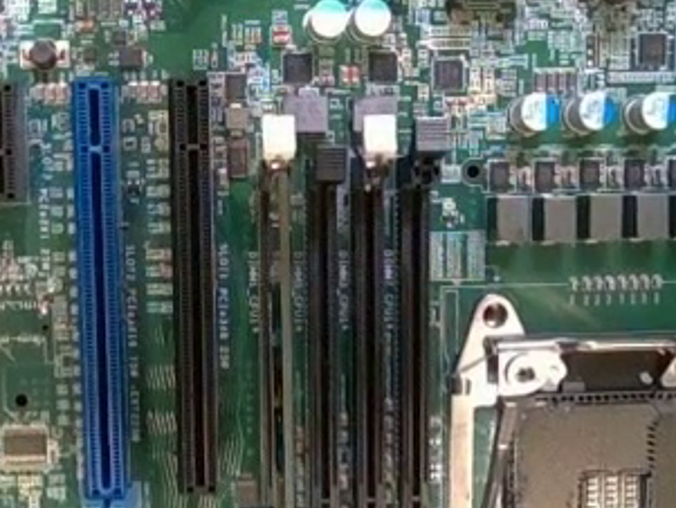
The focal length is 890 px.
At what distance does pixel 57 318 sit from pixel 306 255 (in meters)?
0.058

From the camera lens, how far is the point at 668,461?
0.214 m

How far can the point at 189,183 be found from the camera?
0.623 ft

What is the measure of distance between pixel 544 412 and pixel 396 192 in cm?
6.1

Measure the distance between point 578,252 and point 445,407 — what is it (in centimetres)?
4.6

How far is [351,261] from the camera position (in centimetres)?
20.0

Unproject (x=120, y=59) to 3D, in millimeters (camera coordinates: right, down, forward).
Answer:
(-48, -43, 191)

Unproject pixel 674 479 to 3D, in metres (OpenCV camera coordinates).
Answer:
(0.078, 0.053, 0.215)

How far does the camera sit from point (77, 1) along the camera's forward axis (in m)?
0.190

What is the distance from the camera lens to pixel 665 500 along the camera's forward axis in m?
0.215

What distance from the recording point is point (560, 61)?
20.8 centimetres

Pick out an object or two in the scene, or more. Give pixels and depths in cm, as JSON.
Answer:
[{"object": "green motherboard", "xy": [39, 354], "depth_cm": 19.2}, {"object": "white latch", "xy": [279, 138], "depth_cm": 18.1}, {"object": "ram", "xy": [279, 396], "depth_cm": 19.7}]

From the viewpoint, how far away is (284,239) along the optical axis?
0.195 metres

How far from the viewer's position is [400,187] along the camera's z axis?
0.647 ft
